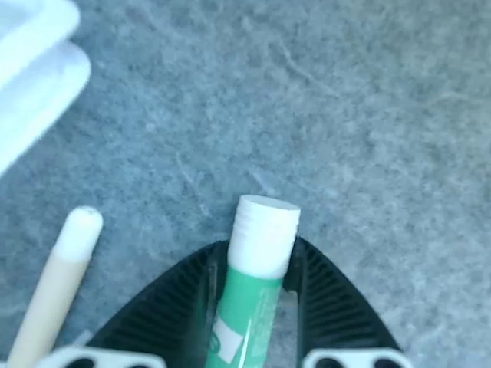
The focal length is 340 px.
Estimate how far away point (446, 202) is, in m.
0.122
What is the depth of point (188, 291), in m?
0.097
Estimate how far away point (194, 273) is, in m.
0.104
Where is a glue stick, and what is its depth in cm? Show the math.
Location: (265, 222)
Endpoints: (225, 280), (279, 291)
Size in the image = sqrt((279 - 225)^2 + (291 - 280)^2) = 55 px
Real size: about 1.7 cm
Depth = focal length * real size / size in the image = 340 * 1.7 / 55 = 10.5 cm
